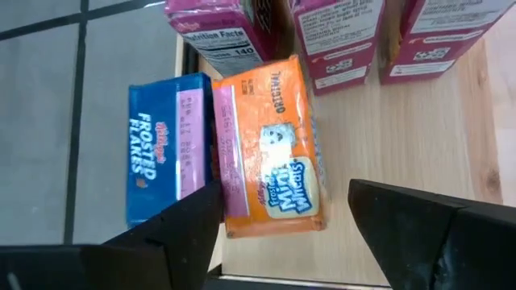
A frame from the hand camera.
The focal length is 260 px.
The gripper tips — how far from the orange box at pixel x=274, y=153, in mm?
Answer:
21
